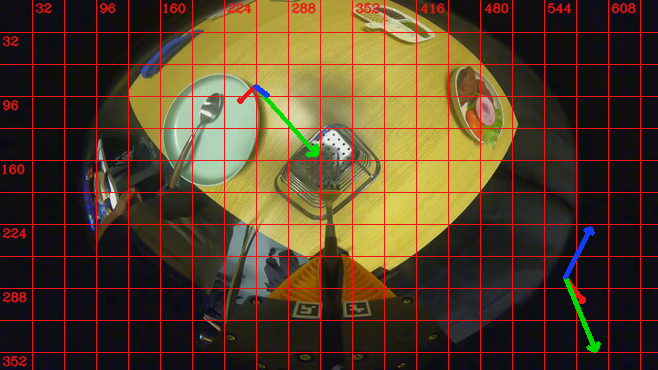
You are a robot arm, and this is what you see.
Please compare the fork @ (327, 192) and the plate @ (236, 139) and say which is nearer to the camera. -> fork
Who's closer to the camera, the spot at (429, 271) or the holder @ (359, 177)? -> holder @ (359, 177)
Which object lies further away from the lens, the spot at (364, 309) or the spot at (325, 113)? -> spot at (325, 113)
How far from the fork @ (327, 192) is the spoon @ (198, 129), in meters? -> 0.256
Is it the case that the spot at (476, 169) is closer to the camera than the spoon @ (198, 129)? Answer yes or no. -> No
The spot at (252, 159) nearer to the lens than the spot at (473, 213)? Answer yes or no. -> Yes
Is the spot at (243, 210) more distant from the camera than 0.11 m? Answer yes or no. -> Yes
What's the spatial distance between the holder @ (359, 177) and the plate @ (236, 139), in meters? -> 0.212
